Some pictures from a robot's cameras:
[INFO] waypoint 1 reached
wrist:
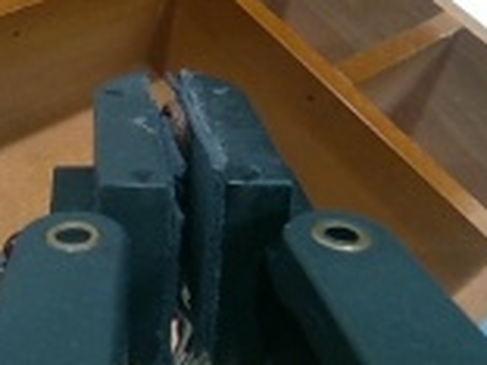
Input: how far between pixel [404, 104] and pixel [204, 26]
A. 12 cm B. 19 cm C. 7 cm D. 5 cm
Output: C.
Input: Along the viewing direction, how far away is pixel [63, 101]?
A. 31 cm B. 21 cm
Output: B.
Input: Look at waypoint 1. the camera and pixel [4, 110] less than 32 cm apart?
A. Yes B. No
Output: A.
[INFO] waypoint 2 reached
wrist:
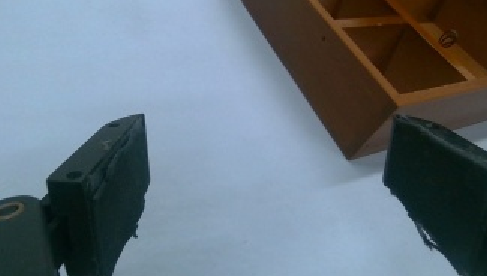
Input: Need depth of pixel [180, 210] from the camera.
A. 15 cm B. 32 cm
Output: A.
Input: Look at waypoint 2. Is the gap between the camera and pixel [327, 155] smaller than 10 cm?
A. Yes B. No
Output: B.
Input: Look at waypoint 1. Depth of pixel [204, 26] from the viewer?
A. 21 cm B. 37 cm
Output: A.
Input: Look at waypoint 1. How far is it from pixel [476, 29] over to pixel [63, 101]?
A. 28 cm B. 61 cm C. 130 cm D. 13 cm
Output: D.
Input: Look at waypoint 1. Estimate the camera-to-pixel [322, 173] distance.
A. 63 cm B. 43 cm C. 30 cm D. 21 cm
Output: D.
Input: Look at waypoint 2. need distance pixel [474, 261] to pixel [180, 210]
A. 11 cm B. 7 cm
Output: A.
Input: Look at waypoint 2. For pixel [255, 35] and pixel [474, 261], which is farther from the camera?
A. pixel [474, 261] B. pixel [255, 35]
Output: B.
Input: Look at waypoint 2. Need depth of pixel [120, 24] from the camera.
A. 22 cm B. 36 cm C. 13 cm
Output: A.
